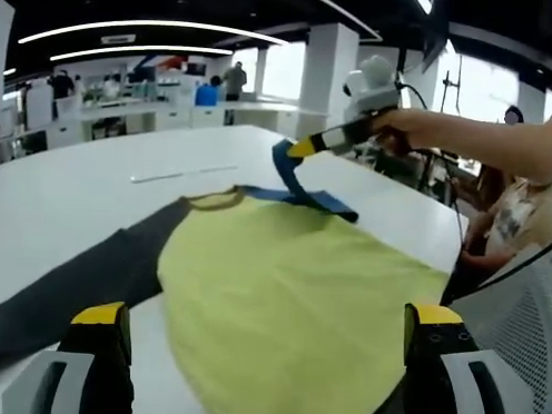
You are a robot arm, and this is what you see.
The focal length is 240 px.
Could you estimate how much farther the yellow T-shirt @ x=289, y=313 is from the camera than point x=263, y=377?

2.9 in

depth check: point x=193, y=230 vs point x=380, y=25, which is farther

Point x=380, y=25

I'd like the distance from the camera to the white table @ x=67, y=190.

15.8 in

dist point x=146, y=246 to the yellow T-shirt @ x=289, y=313?

8.5 in

Farther one, point x=396, y=317 or the blue sleeve @ x=289, y=174?

The blue sleeve @ x=289, y=174

